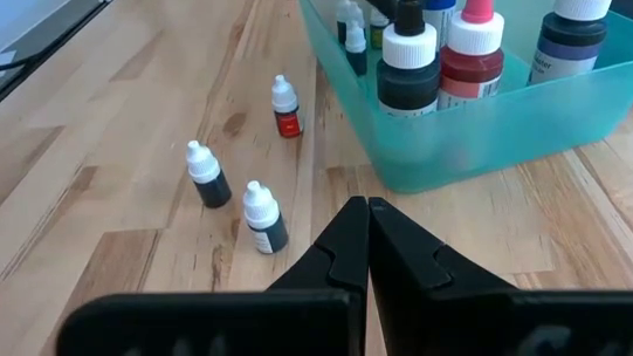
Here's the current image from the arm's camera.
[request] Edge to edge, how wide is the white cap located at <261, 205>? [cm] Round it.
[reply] 2 cm
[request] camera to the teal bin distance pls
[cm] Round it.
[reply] 21 cm
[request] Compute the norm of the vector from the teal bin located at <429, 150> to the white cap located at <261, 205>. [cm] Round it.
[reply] 9 cm
